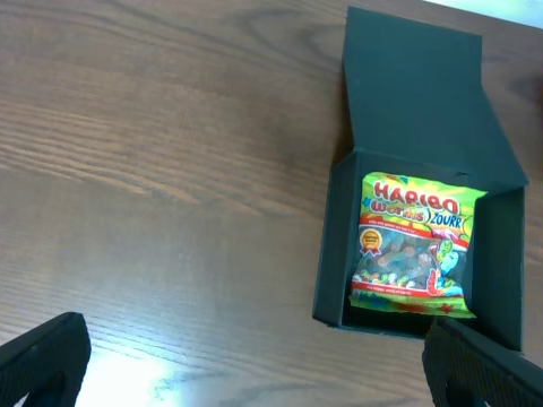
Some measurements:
Which one is less deep in the scene, point (327, 105) or point (189, 375)?
Options: point (189, 375) | point (327, 105)
Answer: point (189, 375)
What depth would a depth sensor at the camera report for point (3, 48)?
Options: 42.8 centimeters | 20.6 centimeters
Answer: 42.8 centimeters
Camera distance of point (120, 68)?
Options: 27.0 centimeters | 44.6 centimeters
Answer: 44.6 centimeters
need distance point (189, 375) to point (327, 105)
Options: 59.8 centimeters | 36.4 centimeters
Answer: 36.4 centimeters
From where this photo was taken, how far away is point (388, 97)?
Options: 45.4 centimeters | 150.0 centimeters | 25.0 centimeters | 82.5 centimeters
Answer: 45.4 centimeters
